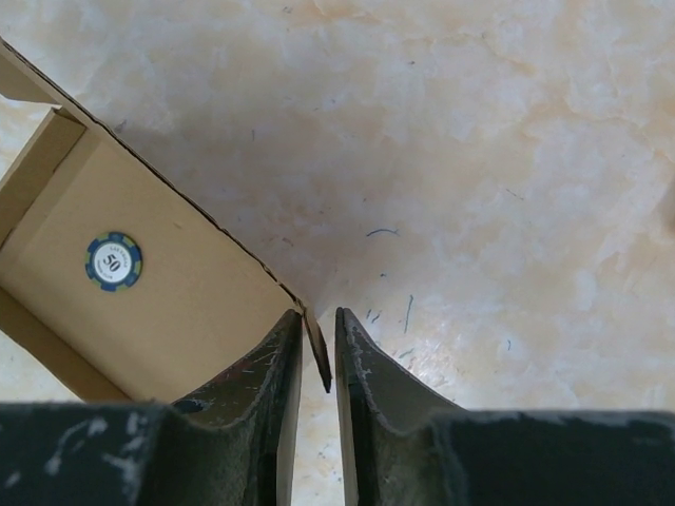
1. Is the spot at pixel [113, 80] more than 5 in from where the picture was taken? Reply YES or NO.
YES
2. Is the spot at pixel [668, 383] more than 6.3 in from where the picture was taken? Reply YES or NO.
YES
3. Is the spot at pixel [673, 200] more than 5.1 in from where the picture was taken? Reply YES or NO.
YES
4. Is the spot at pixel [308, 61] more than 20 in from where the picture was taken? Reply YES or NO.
NO
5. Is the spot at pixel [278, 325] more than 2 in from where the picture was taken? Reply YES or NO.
YES
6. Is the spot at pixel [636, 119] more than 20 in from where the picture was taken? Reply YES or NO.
NO
